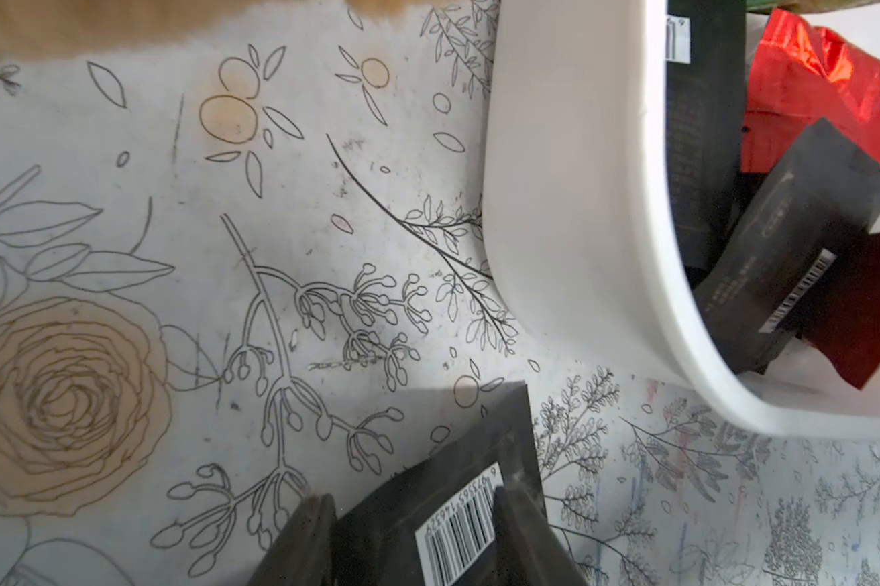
Input: Were the red sachet @ column 863, row 309 exchanged with an item placed at the very middle of the picture, in which direction, right or left, would the red sachet @ column 863, row 309 be carried?
1. left
2. right
Output: 1. left
Input: Would a rightward sideways sweep of the gripper, in the camera's view, be the direction that could clip the red sachet @ column 863, row 309?
1. yes
2. no
Output: 1. yes
Input: With the camera held level facing north, which way from centre lies the dark tea bag @ column 706, row 13, west or east?
1. east
2. west
Output: 1. east
